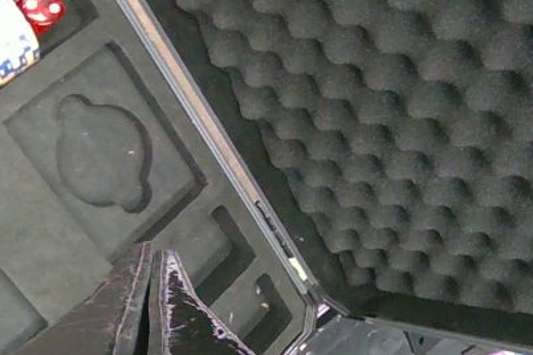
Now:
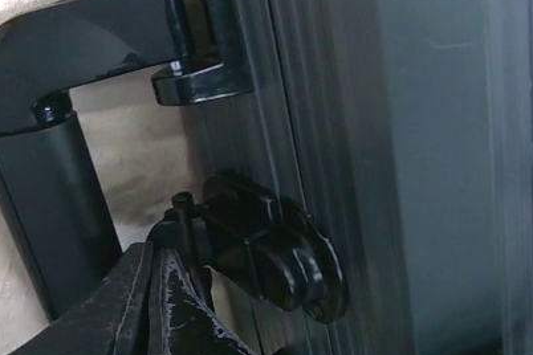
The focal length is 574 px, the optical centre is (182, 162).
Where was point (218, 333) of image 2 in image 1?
on the gripper
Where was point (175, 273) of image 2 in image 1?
on the gripper
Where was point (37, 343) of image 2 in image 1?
on the gripper
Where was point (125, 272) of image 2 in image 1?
on the gripper
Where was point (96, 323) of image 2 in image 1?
on the gripper
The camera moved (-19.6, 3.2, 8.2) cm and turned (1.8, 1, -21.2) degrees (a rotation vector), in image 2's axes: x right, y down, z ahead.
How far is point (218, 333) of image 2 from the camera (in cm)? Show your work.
In image 1: it moves with the camera, so can't triangulate
Estimated depth ≈ 8.8 cm
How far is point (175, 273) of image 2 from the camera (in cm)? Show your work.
In image 1: it moves with the camera, so can't triangulate
Estimated depth ≈ 11.8 cm
